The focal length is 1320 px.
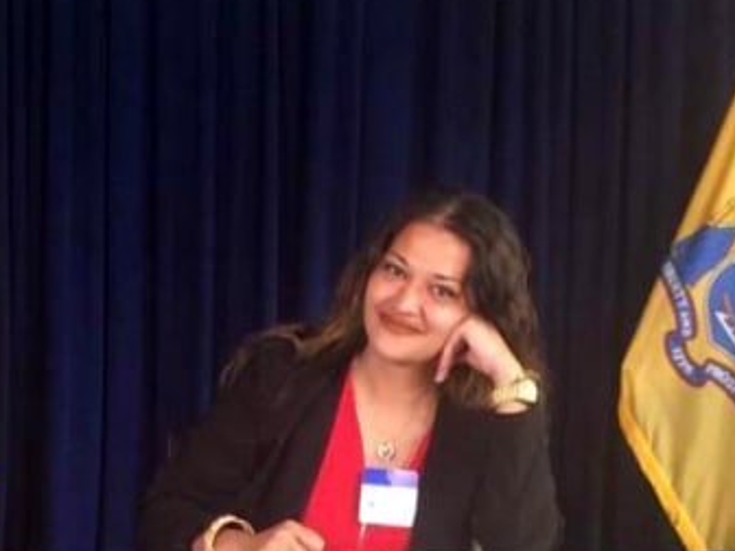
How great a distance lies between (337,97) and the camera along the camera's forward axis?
9.63 ft

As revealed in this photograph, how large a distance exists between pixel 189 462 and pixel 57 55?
121 centimetres

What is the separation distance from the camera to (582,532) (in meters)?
2.99

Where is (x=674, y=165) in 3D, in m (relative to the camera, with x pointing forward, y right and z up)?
(2.98, 0.68, 0.24)

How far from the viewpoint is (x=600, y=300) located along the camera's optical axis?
2985 millimetres

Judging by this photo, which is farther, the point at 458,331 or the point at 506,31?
the point at 506,31

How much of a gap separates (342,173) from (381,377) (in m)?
0.89

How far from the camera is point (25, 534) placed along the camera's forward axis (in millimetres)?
2966

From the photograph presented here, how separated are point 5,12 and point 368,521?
1518 millimetres

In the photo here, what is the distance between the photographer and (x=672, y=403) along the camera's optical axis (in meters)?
2.75

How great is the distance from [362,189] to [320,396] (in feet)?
3.06

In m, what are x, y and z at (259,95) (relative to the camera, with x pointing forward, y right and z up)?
(2.95, -0.24, 0.40)

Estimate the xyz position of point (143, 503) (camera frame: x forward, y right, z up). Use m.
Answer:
(2.03, -0.35, -0.36)

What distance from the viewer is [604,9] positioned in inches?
118

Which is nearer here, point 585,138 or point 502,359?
point 502,359

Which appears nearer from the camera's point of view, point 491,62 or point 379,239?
point 379,239

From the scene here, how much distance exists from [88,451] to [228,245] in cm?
56

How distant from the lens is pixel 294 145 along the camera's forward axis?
2965 mm

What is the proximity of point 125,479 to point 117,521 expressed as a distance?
0.10 meters

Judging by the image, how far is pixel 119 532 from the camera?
9.64ft

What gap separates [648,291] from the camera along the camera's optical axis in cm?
298
